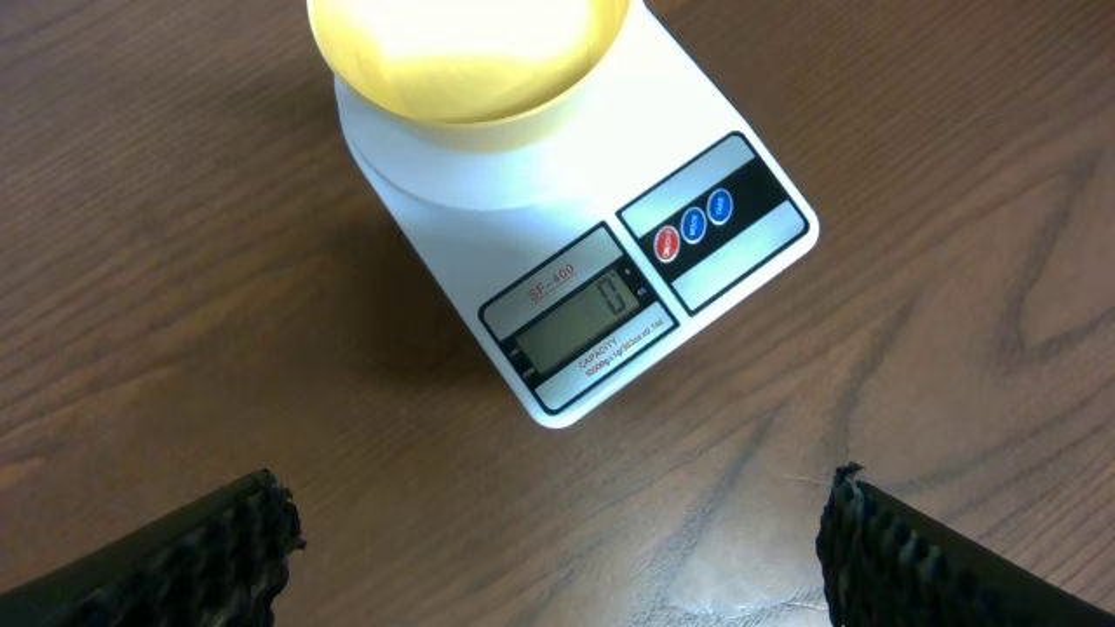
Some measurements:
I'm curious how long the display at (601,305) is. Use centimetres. That's around 5.1 cm.
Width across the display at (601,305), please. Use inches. Just about 0.8 in.
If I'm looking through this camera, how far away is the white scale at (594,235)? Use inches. Close to 9.5 in.
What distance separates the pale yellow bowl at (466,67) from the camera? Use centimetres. Somewhere near 23.8 cm.
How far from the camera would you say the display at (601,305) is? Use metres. The display at (601,305) sits about 0.240 m away.
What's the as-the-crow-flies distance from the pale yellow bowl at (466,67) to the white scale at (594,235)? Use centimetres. Close to 9.0 cm.
